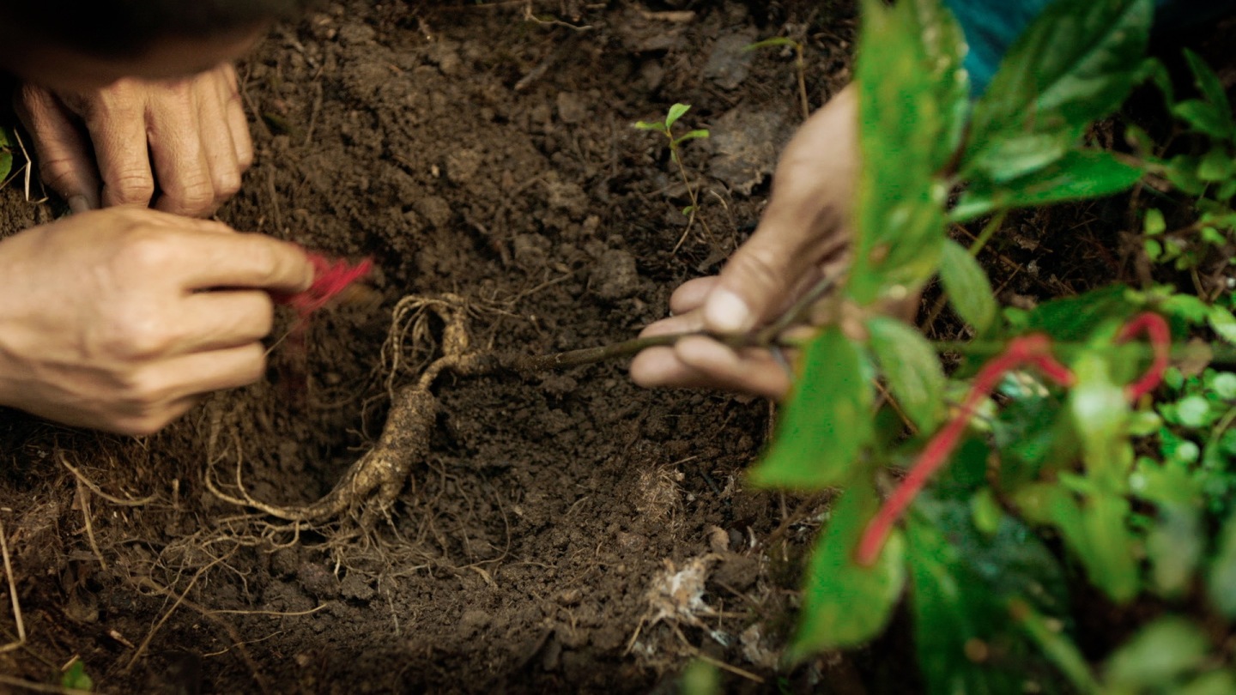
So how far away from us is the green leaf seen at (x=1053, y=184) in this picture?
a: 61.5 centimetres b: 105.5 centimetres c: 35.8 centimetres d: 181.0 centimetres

c

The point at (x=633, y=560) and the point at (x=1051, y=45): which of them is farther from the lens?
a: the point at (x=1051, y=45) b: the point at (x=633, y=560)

b

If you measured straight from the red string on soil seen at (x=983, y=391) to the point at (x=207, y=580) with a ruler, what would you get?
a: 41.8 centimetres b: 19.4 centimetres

a

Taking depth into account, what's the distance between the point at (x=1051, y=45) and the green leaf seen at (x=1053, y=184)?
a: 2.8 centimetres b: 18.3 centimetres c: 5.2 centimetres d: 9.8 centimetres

c

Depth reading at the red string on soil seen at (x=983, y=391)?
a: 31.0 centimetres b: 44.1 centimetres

a

